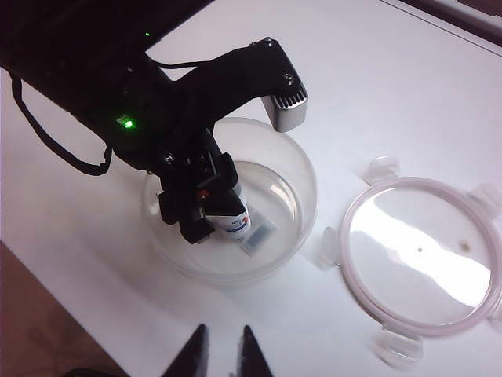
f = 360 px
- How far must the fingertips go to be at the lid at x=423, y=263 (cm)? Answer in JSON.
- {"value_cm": 30.4}
